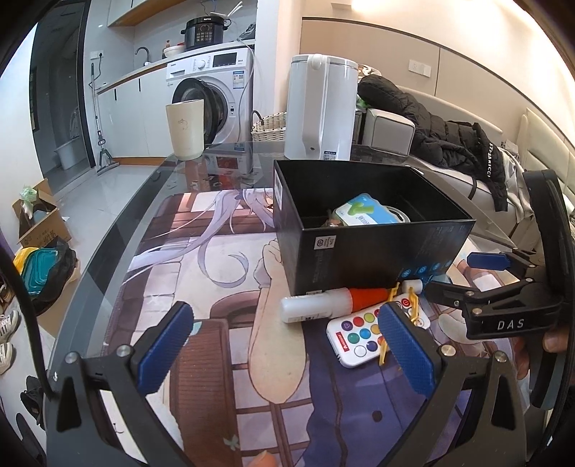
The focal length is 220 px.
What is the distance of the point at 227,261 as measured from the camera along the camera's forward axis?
20.1 cm

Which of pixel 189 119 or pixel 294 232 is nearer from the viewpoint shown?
pixel 294 232

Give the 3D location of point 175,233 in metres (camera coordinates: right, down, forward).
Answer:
(-0.126, -0.006, 0.228)

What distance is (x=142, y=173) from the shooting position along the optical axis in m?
1.504

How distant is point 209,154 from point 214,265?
0.353 metres

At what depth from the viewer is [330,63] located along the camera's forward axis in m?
0.286

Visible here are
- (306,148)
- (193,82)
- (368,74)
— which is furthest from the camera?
(368,74)

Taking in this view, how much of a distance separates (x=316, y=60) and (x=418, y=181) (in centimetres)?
23.0

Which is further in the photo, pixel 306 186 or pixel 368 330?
pixel 306 186

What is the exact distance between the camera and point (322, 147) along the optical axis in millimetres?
387

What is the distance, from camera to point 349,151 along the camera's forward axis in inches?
16.67

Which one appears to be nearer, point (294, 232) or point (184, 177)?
point (294, 232)

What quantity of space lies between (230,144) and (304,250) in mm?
484

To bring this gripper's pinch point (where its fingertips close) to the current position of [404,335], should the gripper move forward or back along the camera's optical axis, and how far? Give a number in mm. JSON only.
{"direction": "back", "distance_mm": 52}

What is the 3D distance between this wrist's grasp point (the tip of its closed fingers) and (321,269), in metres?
0.030

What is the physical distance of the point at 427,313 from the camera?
0.524 ft

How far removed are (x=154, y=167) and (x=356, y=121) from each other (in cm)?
159.2

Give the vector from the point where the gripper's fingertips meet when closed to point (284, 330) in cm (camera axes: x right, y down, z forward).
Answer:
(-0.2, 3.1, 2.0)

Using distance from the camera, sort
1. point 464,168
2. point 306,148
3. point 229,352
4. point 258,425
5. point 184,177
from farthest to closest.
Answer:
point 464,168 > point 306,148 > point 184,177 > point 229,352 > point 258,425

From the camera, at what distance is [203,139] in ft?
1.411

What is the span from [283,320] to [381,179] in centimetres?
19.7

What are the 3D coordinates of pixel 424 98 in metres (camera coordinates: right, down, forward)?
(0.945, -0.961, 1.059)

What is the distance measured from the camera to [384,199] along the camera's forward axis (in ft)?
0.849

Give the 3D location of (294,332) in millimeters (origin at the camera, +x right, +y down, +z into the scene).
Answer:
(6, 67, 150)

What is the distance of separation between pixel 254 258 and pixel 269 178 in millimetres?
186

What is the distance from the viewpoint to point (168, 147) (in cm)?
143.1

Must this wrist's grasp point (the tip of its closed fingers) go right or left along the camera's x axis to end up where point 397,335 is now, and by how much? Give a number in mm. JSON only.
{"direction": "right", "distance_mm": 51}
